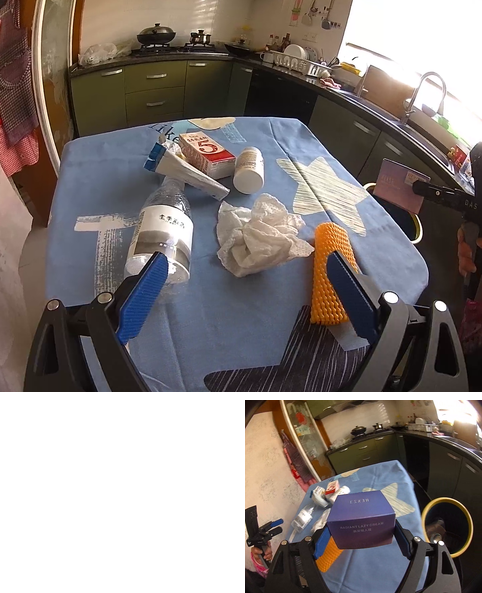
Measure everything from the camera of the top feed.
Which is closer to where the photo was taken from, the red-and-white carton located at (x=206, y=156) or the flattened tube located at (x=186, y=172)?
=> The flattened tube.
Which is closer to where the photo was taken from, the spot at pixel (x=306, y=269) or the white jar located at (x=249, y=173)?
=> The spot at pixel (x=306, y=269).
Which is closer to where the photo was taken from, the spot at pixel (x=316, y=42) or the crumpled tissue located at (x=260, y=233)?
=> The crumpled tissue located at (x=260, y=233).
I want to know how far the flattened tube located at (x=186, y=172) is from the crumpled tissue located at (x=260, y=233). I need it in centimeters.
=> 12.8 centimeters.
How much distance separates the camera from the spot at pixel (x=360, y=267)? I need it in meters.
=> 0.257 meters.
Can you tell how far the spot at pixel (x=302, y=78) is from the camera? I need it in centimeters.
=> 103.3 centimeters.
